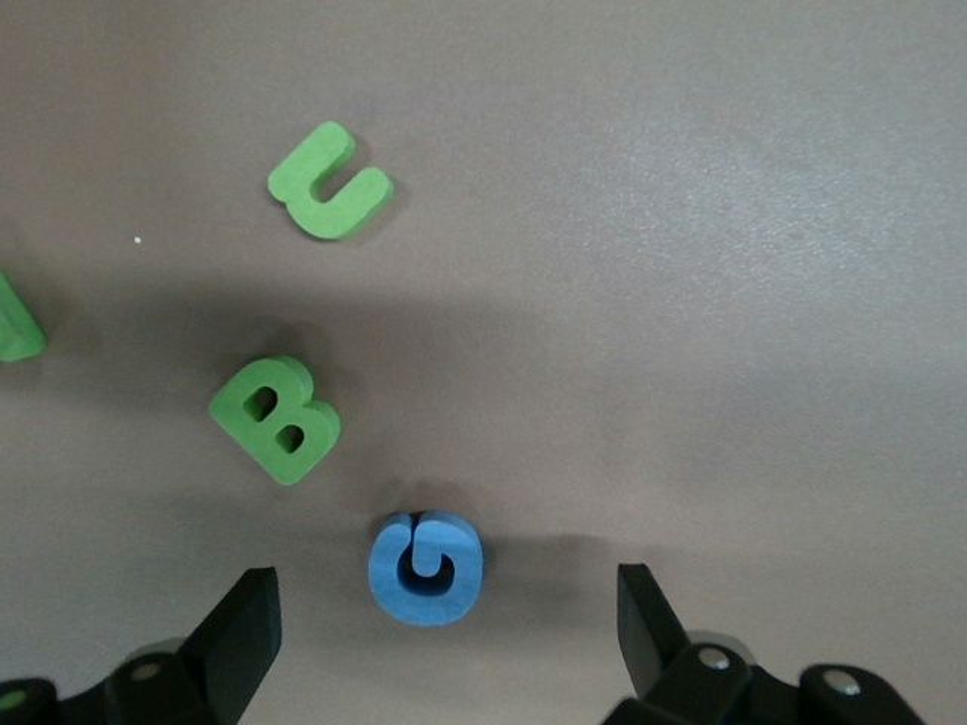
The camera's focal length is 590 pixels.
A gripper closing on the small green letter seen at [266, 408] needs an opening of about 0.031 meters.
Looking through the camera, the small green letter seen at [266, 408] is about 0.158 meters away.
